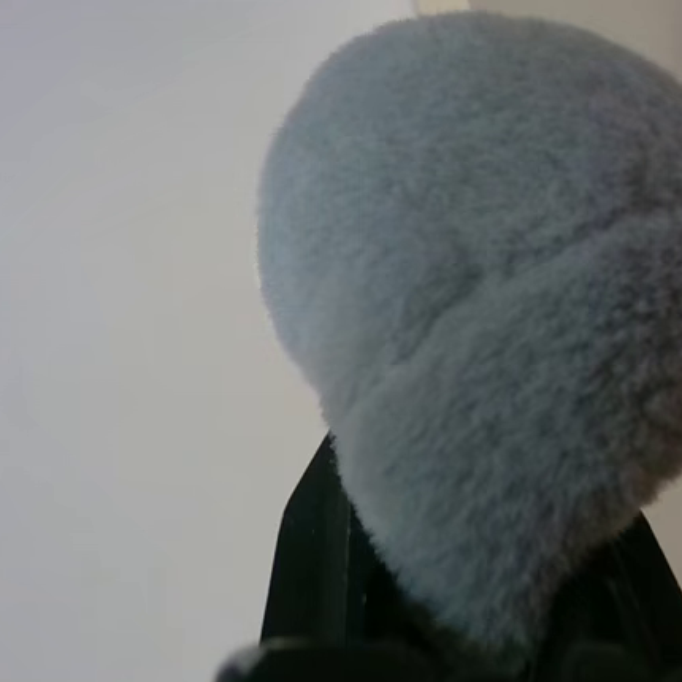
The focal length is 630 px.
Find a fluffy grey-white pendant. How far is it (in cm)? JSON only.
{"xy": [513, 306], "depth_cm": 5.7}
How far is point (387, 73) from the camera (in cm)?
6.8
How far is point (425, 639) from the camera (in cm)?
6.0
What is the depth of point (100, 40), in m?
0.440
